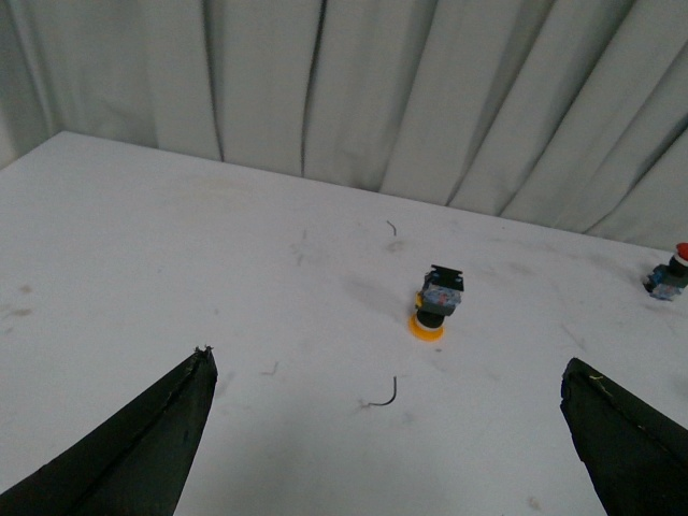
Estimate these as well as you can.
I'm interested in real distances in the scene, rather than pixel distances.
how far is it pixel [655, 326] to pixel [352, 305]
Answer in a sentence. As the crow flies, pixel [655, 326] to pixel [352, 305] is 39.0 cm.
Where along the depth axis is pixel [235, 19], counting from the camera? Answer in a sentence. Pixel [235, 19] appears at a camera distance of 47.9 cm.
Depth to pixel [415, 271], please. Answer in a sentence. The estimated depth of pixel [415, 271] from the camera is 52.9 cm.
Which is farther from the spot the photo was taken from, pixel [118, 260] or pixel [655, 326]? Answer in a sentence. Of pixel [118, 260] and pixel [655, 326], the camera is farther from pixel [655, 326].
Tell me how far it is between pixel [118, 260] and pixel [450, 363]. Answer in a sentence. The distance separating pixel [118, 260] and pixel [450, 363] is roughly 36.2 cm.
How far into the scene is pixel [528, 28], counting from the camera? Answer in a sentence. The camera is separated from pixel [528, 28] by 46.5 cm.
